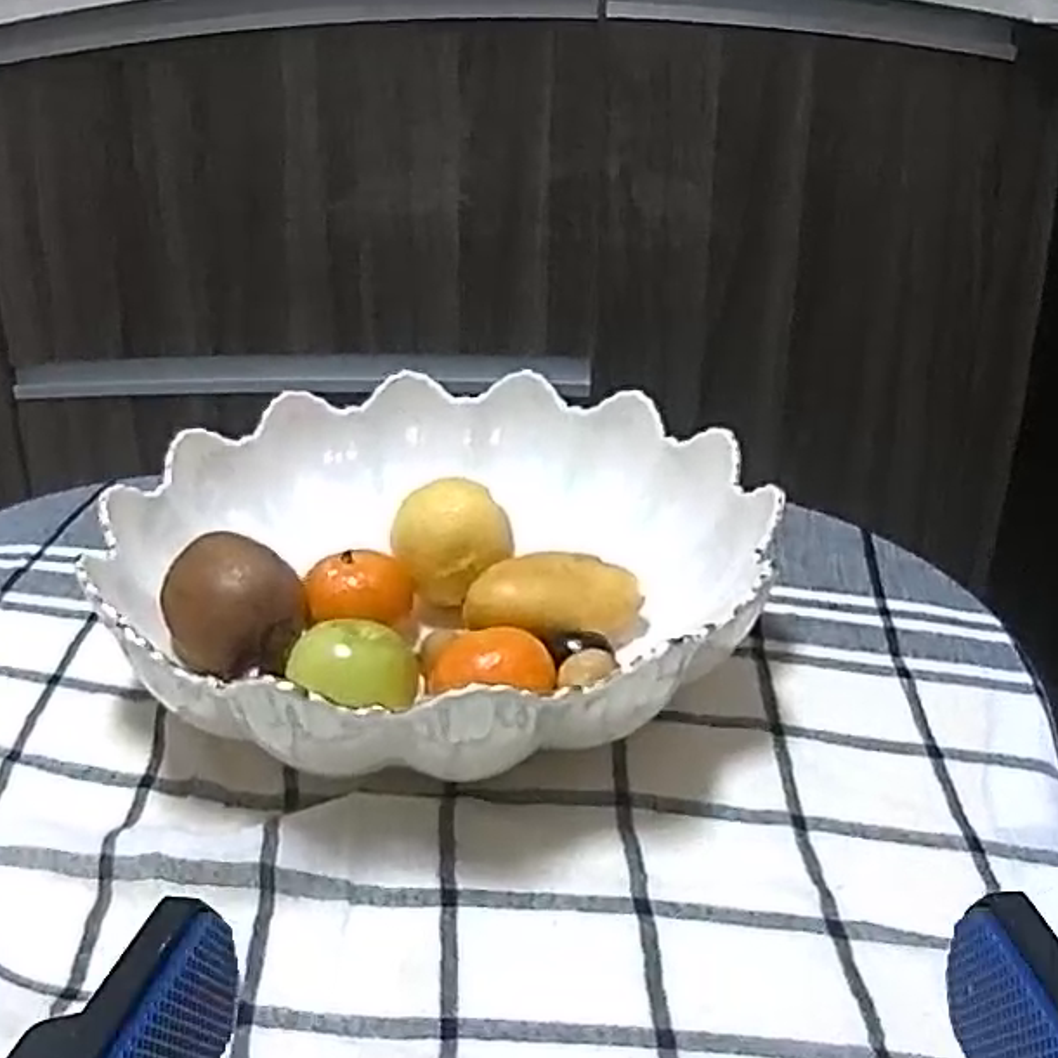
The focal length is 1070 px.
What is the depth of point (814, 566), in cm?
52.8
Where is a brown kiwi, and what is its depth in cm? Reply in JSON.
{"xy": [229, 602], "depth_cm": 38.8}
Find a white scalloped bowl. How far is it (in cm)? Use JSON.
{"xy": [576, 463], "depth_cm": 53.1}
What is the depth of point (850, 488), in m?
1.010
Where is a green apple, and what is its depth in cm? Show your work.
Position in the image: (351, 663)
Edge pixels: (287, 661), (419, 668)
Size in the image = √((419 - 287)² + (668 - 661)²) = 132 px
True size ≈ 4.8 cm
Distance from the camera = focal length · true size / size in the image = 1070 · 4.8 / 132 = 38.9 cm
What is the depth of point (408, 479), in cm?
53.5
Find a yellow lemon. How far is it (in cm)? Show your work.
Position in the image: (455, 538)
Edge pixels: (407, 566), (495, 498)
Size in the image = √((495 - 407)² + (566 - 498)²) = 111 px
True size ≈ 4.7 cm
Distance from the camera = focal length · true size / size in the image = 1070 · 4.7 / 111 = 45.3 cm
